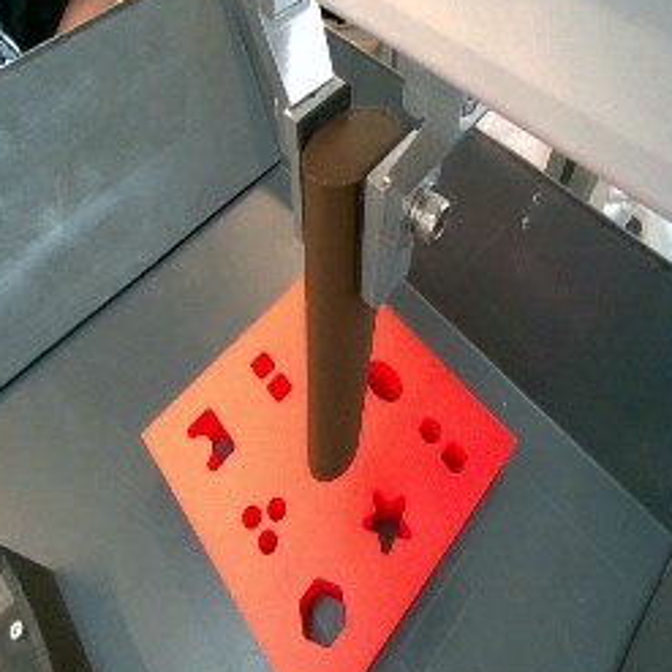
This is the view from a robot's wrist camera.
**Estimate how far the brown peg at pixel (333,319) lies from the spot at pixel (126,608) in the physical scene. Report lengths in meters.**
about 0.324 m

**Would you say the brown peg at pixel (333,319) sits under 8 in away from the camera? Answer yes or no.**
yes

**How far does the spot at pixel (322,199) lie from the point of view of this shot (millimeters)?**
about 116 mm

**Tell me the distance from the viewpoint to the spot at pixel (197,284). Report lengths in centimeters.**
about 49.8 cm

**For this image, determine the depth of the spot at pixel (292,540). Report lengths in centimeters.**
about 32.6 cm

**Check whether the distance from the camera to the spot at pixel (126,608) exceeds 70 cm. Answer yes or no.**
no

